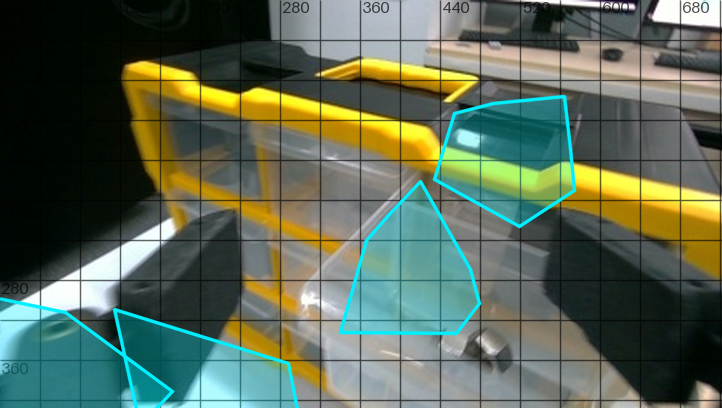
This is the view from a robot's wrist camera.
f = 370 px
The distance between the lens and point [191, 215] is 362 millimetres.
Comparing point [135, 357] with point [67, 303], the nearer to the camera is point [135, 357].
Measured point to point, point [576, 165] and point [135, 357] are 178 millimetres apart.
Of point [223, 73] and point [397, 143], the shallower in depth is point [397, 143].
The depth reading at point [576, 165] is 168 millimetres.
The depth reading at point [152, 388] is 65 millimetres.
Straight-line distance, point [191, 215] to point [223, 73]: 144 millimetres.
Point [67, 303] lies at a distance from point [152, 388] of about 551 millimetres.
